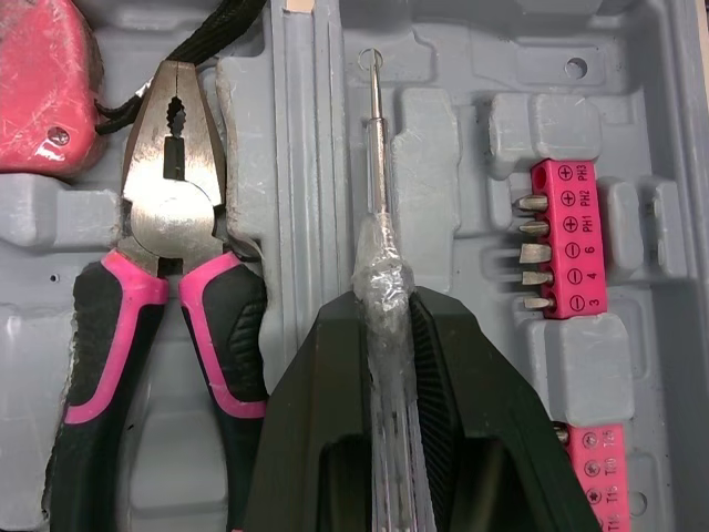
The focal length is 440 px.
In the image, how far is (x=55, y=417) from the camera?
11.3cm

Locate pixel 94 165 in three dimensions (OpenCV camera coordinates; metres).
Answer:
(-0.074, -0.030, 0.123)

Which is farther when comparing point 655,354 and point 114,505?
point 655,354

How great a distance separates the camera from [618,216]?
129 mm

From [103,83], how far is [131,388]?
8.9 centimetres

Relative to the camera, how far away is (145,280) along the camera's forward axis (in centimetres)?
11.1

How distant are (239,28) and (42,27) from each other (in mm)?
50

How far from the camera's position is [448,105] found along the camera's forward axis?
127 millimetres

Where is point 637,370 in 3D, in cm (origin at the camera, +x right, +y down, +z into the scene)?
(9.3, 3.2, 13.9)

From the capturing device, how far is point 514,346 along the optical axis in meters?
0.133

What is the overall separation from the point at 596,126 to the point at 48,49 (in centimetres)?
15.5

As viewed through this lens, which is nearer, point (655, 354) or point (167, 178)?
point (167, 178)

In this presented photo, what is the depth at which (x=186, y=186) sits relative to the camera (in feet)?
0.385

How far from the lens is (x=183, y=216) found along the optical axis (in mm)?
117

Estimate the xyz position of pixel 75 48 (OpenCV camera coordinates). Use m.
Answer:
(-0.073, -0.060, 0.114)

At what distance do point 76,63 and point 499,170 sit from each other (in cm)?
12.1

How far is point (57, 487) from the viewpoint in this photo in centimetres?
10.8

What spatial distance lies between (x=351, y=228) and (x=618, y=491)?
107 millimetres

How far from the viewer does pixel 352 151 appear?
0.126 metres

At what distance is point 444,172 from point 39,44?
0.372ft
